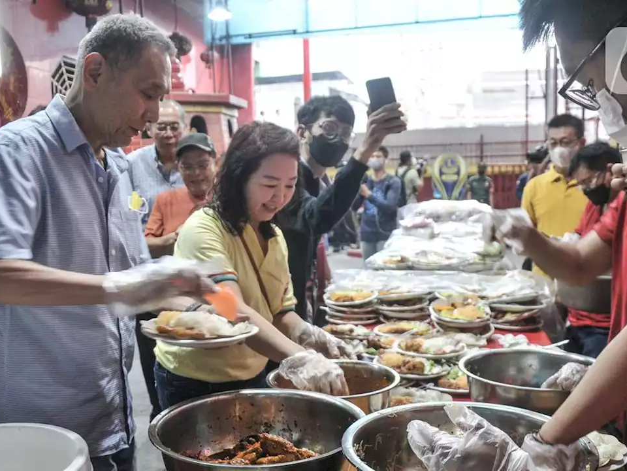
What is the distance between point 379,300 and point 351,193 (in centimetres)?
81

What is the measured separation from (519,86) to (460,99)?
213 cm

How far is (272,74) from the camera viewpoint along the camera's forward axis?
15027mm

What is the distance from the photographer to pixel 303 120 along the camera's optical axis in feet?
9.90

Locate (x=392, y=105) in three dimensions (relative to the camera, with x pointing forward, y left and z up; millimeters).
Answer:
(2268, -312, 517)

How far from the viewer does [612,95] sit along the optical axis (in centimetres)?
84

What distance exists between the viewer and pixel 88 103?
1.39m

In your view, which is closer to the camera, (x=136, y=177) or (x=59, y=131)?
(x=59, y=131)

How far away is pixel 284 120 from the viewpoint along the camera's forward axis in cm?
1448

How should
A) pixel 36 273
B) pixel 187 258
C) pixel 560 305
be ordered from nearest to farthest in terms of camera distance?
pixel 36 273
pixel 187 258
pixel 560 305

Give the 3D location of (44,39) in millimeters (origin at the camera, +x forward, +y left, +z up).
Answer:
(5294, 2584, 1876)

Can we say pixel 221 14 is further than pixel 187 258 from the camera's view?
Yes

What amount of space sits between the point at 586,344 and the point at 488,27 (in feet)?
25.9

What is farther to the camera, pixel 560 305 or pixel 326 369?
pixel 560 305

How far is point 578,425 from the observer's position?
1.09 metres

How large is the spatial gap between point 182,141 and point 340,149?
1.05m

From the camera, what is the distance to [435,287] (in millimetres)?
3393

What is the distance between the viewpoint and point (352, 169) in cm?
252

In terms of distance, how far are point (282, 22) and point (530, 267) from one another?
673 centimetres

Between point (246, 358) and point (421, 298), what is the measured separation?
160 cm

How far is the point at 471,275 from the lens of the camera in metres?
3.71

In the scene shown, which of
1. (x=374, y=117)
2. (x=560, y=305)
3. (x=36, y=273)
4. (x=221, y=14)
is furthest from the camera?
(x=221, y=14)

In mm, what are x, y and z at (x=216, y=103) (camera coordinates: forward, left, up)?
(6911, 1198, 1623)
